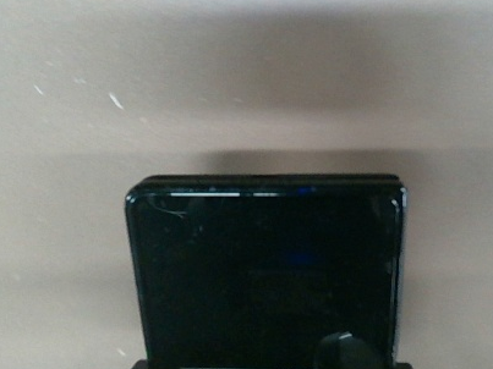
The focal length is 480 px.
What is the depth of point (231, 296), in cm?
12.7
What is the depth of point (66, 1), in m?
0.152
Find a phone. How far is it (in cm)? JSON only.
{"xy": [269, 274], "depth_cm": 12.5}
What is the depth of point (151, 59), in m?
0.158
